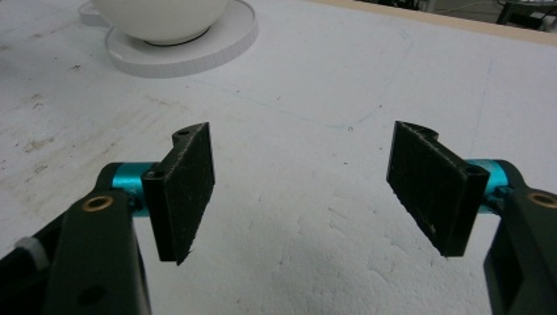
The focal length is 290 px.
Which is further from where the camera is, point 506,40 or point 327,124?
point 506,40

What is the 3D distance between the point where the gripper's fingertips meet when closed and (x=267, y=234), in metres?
0.063

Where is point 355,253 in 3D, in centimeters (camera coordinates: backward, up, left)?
(-15.0, -5.1, -4.1)

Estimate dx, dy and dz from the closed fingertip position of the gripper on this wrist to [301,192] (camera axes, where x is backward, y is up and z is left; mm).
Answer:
(-66, -15, -6)

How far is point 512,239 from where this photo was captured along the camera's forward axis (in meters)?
0.064

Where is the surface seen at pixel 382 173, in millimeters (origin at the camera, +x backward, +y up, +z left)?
(-183, -11, -67)

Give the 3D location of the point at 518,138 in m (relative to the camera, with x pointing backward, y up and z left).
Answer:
(-0.194, 0.013, -0.165)

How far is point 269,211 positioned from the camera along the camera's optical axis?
0.171 meters

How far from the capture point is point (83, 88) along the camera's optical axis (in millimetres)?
272

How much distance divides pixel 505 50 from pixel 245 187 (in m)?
0.273

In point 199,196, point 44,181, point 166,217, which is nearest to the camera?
point 166,217

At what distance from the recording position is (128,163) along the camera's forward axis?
0.089m

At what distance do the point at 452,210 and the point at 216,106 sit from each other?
0.199 metres

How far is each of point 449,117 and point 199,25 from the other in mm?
235

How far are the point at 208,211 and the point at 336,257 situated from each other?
0.080 meters

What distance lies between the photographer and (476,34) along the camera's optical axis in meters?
0.286

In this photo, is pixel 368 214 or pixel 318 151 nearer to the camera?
pixel 368 214

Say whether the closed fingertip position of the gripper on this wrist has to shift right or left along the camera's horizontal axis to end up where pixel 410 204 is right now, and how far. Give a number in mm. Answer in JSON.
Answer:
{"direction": "right", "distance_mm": 36}

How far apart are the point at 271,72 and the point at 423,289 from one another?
0.208m

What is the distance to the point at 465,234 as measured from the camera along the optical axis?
77 mm

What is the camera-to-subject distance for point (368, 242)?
154 mm

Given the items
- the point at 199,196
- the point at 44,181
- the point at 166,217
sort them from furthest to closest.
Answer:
1. the point at 44,181
2. the point at 199,196
3. the point at 166,217

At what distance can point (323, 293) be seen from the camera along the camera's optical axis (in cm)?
13.9

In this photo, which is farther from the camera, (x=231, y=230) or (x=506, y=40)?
(x=506, y=40)

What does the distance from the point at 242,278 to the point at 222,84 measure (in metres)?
0.174

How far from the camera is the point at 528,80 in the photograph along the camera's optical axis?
0.234 metres

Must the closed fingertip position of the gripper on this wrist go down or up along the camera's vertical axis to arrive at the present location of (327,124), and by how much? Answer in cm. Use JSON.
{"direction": "up", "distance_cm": 3.2}
